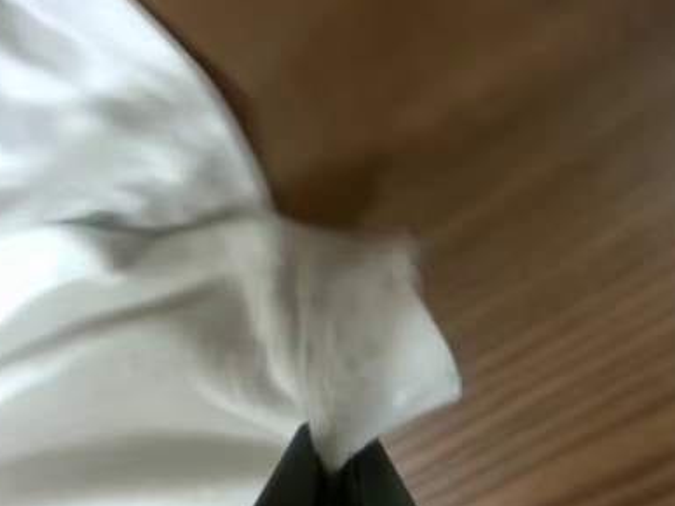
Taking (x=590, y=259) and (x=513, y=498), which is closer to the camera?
(x=590, y=259)

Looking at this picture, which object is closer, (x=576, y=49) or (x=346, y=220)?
(x=576, y=49)

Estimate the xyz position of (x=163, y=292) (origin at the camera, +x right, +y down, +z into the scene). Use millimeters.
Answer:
(-65, 15, 212)

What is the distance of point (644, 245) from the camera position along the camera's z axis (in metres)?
0.199

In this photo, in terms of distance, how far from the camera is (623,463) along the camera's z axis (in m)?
0.227

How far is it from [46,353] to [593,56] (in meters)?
0.231

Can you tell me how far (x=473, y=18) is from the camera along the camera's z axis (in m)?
0.185

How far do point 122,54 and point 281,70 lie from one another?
58 millimetres

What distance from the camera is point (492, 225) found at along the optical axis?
20.6cm

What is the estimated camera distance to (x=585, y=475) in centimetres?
23.1

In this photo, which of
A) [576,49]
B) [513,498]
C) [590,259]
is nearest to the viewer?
[576,49]

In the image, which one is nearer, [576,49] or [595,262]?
[576,49]

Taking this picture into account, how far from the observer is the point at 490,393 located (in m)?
0.227

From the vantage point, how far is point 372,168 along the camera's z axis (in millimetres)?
206

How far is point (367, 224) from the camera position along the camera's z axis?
0.699ft

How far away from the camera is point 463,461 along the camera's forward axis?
0.782 feet

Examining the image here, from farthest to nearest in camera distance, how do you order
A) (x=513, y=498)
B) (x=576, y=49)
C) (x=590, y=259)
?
1. (x=513, y=498)
2. (x=590, y=259)
3. (x=576, y=49)

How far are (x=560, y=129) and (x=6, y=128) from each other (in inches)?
7.85

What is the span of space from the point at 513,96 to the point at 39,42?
0.170m

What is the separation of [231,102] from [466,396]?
14.7cm

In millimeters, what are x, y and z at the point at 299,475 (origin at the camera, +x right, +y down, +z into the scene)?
(-5, 28, 72)

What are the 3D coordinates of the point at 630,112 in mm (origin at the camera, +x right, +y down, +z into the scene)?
(97, -47, 186)
